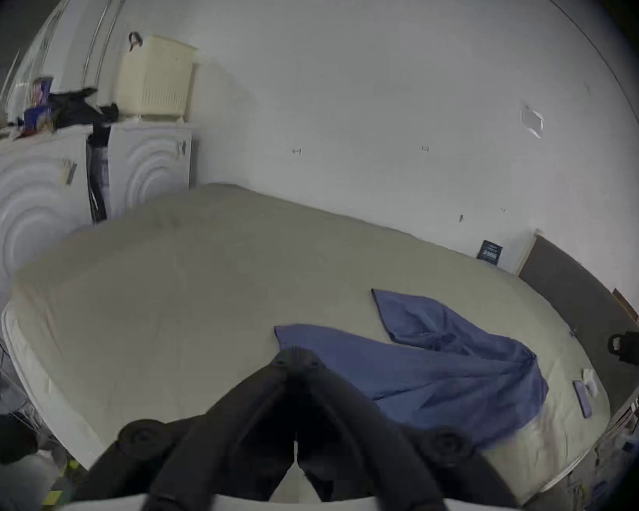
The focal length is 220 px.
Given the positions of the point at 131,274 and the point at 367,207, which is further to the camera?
the point at 367,207

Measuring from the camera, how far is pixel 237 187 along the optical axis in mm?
1109

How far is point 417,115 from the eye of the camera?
910 mm

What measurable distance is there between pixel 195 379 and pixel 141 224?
550mm

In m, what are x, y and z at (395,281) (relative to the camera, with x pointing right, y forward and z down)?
(0.216, 0.601, 0.072)

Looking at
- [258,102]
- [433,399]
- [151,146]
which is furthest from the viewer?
[258,102]

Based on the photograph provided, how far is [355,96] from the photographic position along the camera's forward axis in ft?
3.009

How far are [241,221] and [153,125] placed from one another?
2.108 feet

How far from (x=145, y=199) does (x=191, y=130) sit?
1.558 ft

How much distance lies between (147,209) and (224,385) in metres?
0.713

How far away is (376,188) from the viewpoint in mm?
1105

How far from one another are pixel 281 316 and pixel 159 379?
0.759 feet

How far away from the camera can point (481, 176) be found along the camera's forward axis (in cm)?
97.3

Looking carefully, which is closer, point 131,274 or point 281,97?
point 131,274

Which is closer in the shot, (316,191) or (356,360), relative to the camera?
(356,360)

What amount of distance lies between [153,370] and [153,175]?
940 millimetres

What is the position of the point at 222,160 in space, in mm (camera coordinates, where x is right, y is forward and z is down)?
(-565, 1137, -570)

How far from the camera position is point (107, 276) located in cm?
31.3

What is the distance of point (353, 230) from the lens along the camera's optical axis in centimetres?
92.8

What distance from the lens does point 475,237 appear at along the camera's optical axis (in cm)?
111.9

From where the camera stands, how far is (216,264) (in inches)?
18.20

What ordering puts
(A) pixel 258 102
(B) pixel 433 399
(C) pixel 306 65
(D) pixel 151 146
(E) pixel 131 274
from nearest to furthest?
(B) pixel 433 399, (E) pixel 131 274, (D) pixel 151 146, (C) pixel 306 65, (A) pixel 258 102

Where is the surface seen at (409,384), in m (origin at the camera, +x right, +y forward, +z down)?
(0.148, 0.297, 0.205)
